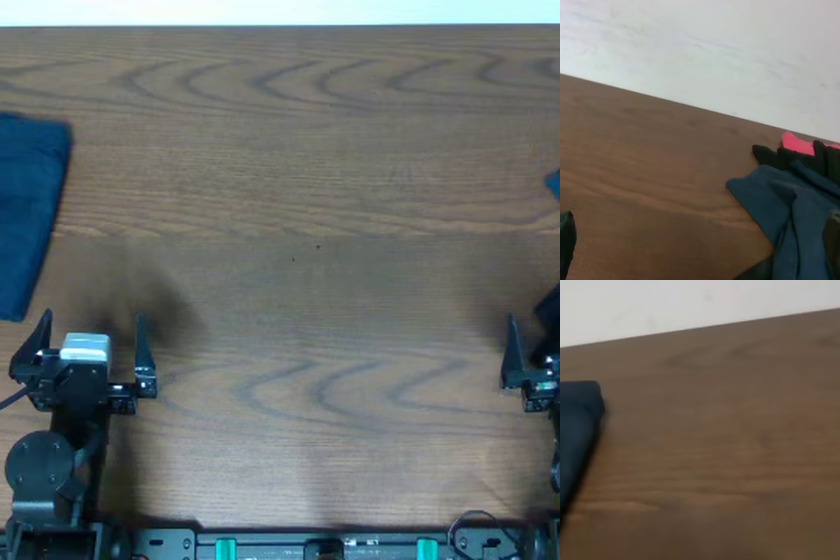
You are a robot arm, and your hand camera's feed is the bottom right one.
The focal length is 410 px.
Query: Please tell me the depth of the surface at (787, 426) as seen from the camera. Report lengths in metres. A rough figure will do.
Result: I'd say 0.39 metres.
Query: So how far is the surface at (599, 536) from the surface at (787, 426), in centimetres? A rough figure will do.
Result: Estimated: 20 centimetres.
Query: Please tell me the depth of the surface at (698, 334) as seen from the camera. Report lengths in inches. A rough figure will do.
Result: Somewhere near 23 inches.
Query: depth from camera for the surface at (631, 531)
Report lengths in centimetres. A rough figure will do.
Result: The surface at (631, 531) sits about 31 centimetres away.
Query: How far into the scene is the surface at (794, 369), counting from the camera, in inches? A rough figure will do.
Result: Roughly 19 inches from the viewpoint.
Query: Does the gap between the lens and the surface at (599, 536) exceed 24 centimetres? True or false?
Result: True.
